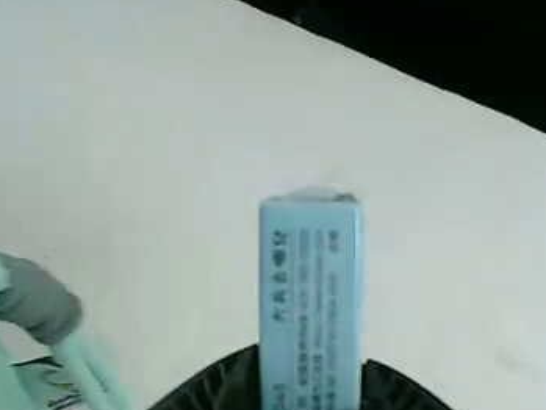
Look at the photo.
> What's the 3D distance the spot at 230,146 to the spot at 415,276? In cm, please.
13.5 centimeters
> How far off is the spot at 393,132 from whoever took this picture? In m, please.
Depth: 0.448 meters.
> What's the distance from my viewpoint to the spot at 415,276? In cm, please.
About 39.4 centimeters.
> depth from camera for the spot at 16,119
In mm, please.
Its depth is about 428 millimeters.
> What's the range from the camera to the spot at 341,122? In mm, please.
It's about 448 millimeters away.
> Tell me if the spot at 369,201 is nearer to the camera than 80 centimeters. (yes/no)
Yes.
